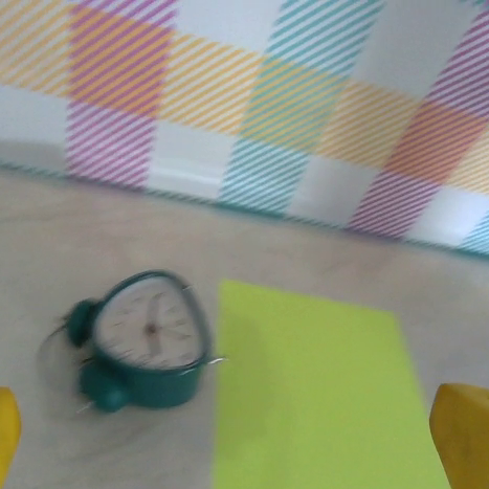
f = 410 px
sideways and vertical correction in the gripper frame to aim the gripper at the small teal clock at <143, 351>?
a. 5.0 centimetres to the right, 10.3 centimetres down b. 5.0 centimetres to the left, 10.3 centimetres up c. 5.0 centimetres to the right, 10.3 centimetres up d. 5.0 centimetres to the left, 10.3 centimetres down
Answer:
d. 5.0 centimetres to the left, 10.3 centimetres down
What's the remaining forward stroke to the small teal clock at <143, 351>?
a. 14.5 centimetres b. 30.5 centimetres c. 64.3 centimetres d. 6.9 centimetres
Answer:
a. 14.5 centimetres
